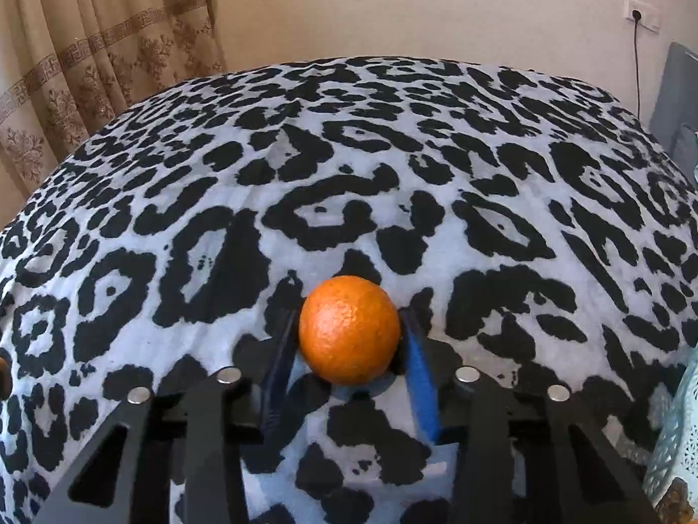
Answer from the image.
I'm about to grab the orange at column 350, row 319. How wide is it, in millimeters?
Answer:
The orange at column 350, row 319 is approximately 34 millimeters in width.
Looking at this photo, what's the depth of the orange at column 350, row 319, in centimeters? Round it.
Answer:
From the lens, the orange at column 350, row 319 is about 10 centimeters away.
